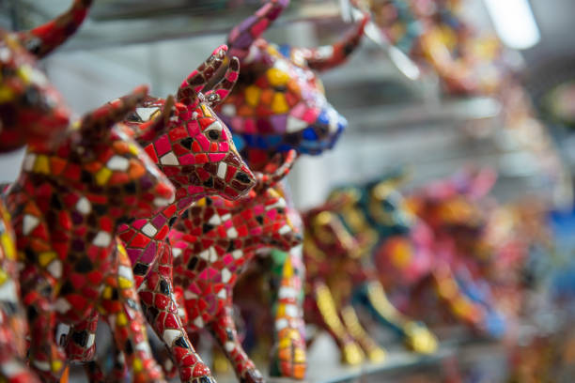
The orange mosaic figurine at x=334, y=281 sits 0.919 meters from the camera.
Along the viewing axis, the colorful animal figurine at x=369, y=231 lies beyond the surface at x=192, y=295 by 0.287 meters.
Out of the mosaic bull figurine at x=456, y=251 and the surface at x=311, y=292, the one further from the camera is the mosaic bull figurine at x=456, y=251.
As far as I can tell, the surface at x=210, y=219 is 0.728 meters from the camera.
